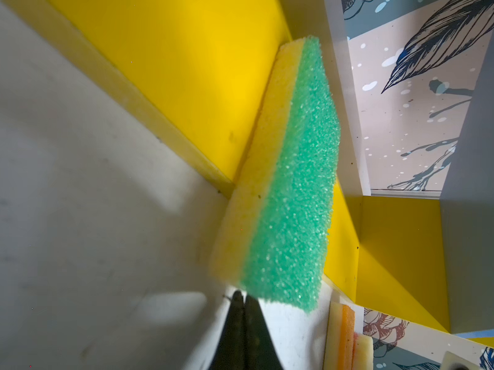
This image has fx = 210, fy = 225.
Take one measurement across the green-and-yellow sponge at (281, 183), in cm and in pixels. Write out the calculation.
Physical span ≈ 11.6 cm
Edge pixels: (261, 297), (309, 37)
Span in the image = √((309 - 261)² + (297 - 37)²) = 264 px
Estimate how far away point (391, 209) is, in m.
0.40
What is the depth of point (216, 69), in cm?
7.7
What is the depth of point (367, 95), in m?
0.48
